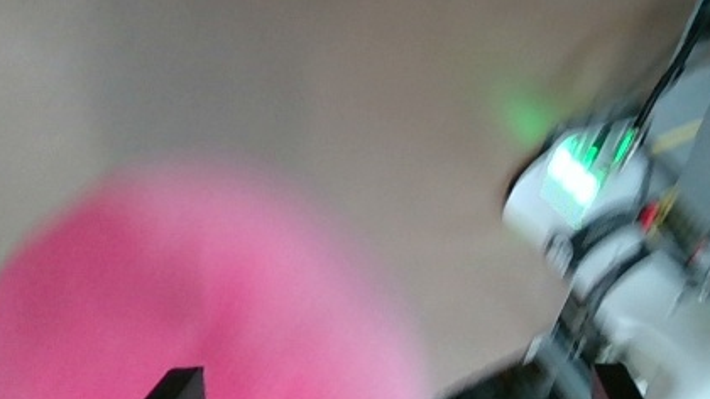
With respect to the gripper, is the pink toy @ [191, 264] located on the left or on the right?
left
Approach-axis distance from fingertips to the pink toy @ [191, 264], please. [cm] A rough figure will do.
10
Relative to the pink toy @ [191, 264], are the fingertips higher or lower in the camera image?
lower
